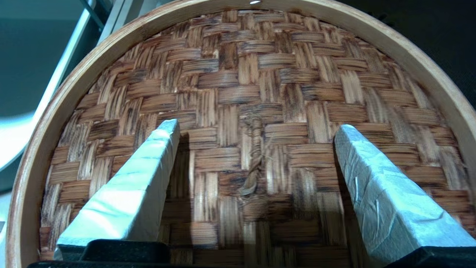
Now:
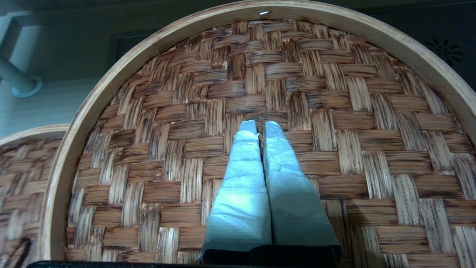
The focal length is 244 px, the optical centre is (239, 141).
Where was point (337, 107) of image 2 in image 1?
moved
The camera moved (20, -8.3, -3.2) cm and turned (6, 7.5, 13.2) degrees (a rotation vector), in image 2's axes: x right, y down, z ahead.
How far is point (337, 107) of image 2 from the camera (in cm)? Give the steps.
Match in image 1: it moved, so can't triangulate
Depth by eye: about 14.3 cm
